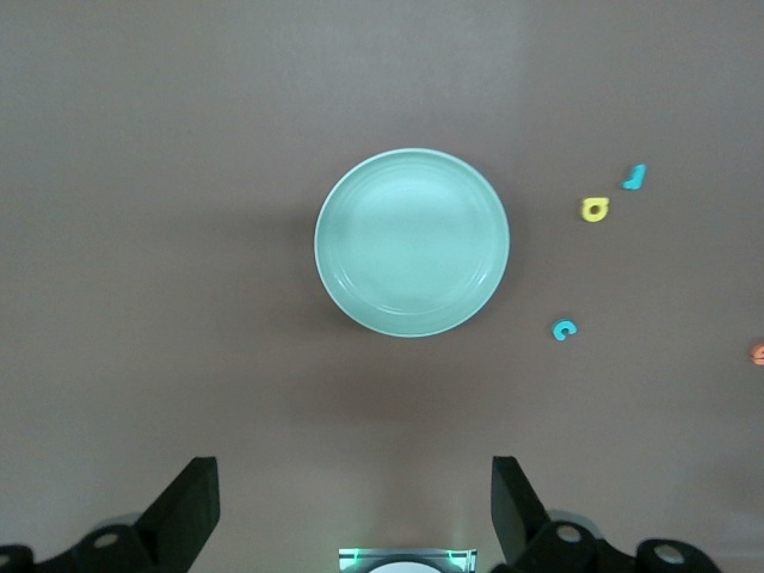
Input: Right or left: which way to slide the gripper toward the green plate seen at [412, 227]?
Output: Right.
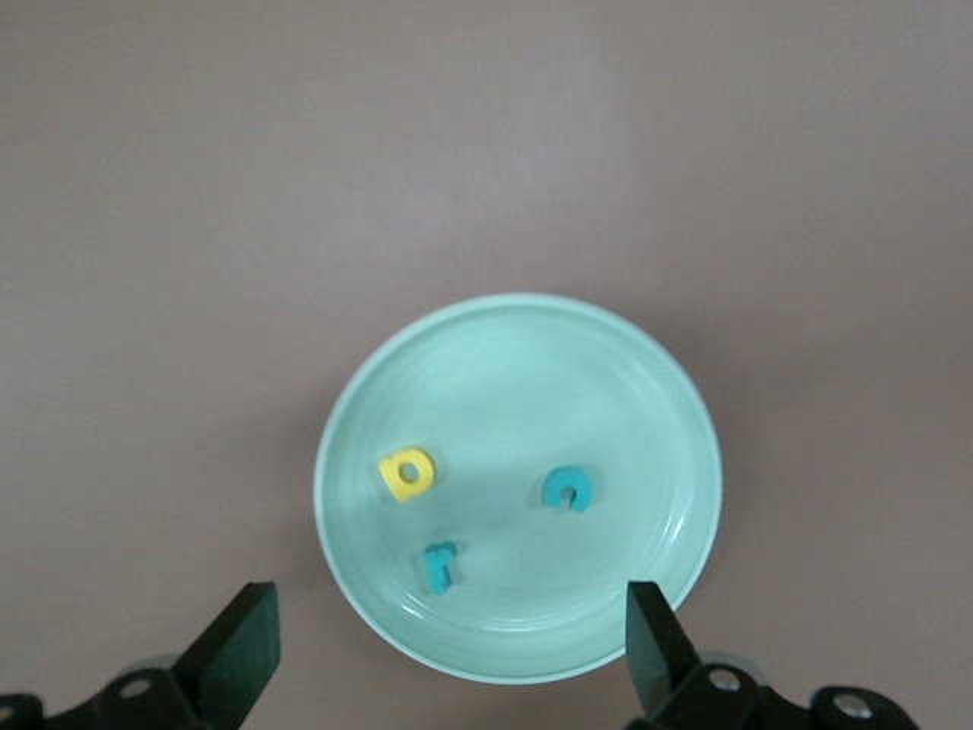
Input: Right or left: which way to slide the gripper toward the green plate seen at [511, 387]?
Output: Right.
